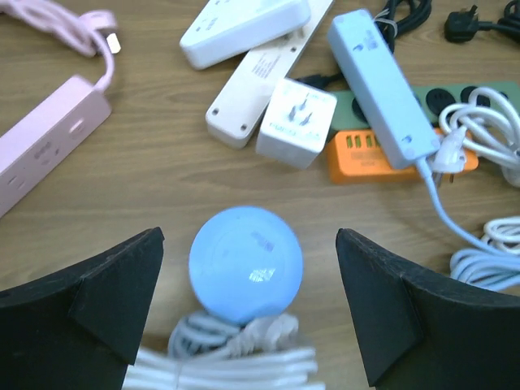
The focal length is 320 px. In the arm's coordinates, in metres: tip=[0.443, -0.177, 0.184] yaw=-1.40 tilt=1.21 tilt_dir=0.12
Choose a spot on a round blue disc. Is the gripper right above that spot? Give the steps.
Round blue disc: at (246, 257)
Where the gripper would land: (235, 266)
Gap right in the picture ≈ 0.010 m
Gap up in the picture ≈ 0.007 m
Picture right, in the arm's axes = (cos(yaw), sin(yaw)) = (cos(-1.40), sin(-1.40)) = (0.170, -0.985)
Picture up, in the arm's axes = (-sin(yaw), cos(yaw)) = (0.985, 0.170)
Move = gap right · picture right + gap up · picture up = 0.010 · (0.170, -0.985) + 0.007 · (0.985, 0.170) = (0.009, -0.009) m
Goal = tip + move = (0.443, -0.177) + (0.009, -0.009) = (0.452, -0.186) m
Distance to move = √(0.009² + (-0.009)²) = 0.013 m
Lined up (within 0.02 m)? 0.013 < 0.02, so yes
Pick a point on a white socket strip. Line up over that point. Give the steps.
White socket strip: at (233, 115)
Where the gripper would land: (235, 266)
Gap right in the picture ≈ -0.004 m
Gap up in the picture ≈ 0.145 m
Picture right, in the arm's axes = (cos(yaw), sin(yaw)) = (cos(-1.40), sin(-1.40)) = (0.170, -0.985)
Picture up, in the arm's axes = (-sin(yaw), cos(yaw)) = (0.985, 0.170)
Move = gap right · picture right + gap up · picture up = -0.004 · (0.170, -0.985) + 0.145 · (0.985, 0.170) = (0.142, 0.029) m
Goal = tip + move = (0.443, -0.177) + (0.142, 0.029) = (0.585, -0.148) m
Distance to move = √(0.142² + 0.029²) = 0.145 m
Lined up before moving (within 0.02 m)? 0.145 ≥ 0.02, so no
